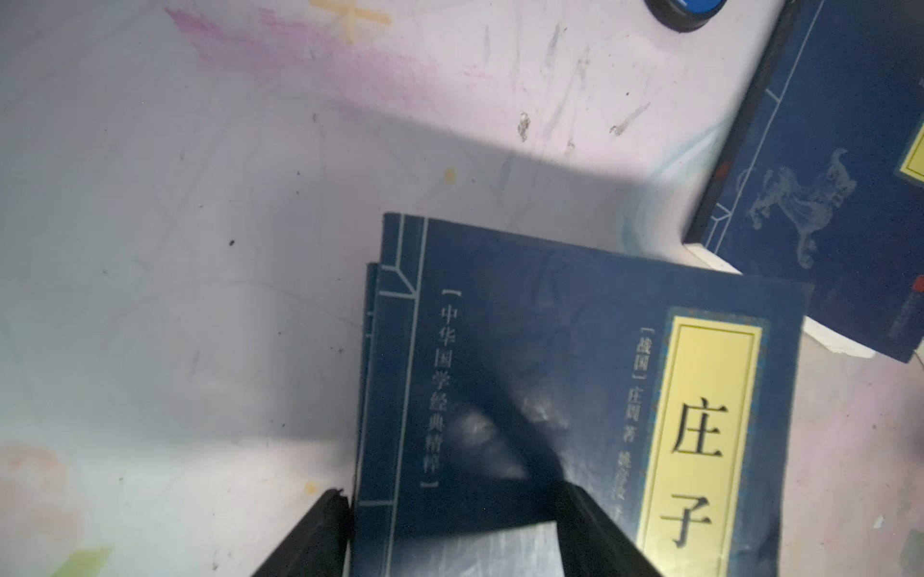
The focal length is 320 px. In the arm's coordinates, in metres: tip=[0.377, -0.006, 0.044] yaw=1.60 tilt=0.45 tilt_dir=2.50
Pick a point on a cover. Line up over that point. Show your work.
Cover: at (524, 325)
Spot straight below the gripper: (452, 490)
Offset right in the picture ≈ 0.019 m
Offset up in the picture ≈ 0.045 m
Picture right, in the arm's axes = (cos(yaw), sin(yaw)) = (cos(1.60), sin(1.60)) = (-0.029, 1.000)
Picture up, in the arm's axes = (-sin(yaw), cos(yaw)) = (-1.000, -0.029)
Move = offset right · picture right + offset up · picture up = 0.019 · (-0.029, 1.000) + 0.045 · (-1.000, -0.029) = (-0.046, 0.018) m
Goal = tip + move = (0.377, -0.006) + (-0.046, 0.018) = (0.331, 0.012) m
Length of the move = √((-0.046)² + 0.018²) = 0.049 m
Lined up to begin with (within 0.02 m)? 0.049 ≥ 0.02, so no
